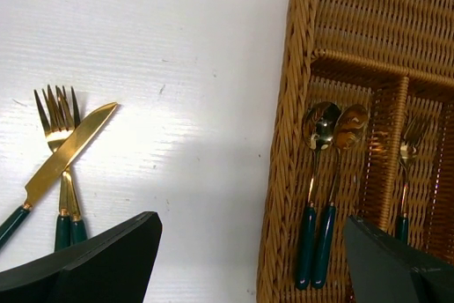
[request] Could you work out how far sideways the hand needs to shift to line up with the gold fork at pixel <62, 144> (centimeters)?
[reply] Estimate: 16.5 cm left.
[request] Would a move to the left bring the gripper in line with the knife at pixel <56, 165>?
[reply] Yep
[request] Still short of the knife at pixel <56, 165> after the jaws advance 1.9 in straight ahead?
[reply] Yep
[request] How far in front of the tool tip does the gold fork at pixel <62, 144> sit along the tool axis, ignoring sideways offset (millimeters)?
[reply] About 126 mm, forward only.
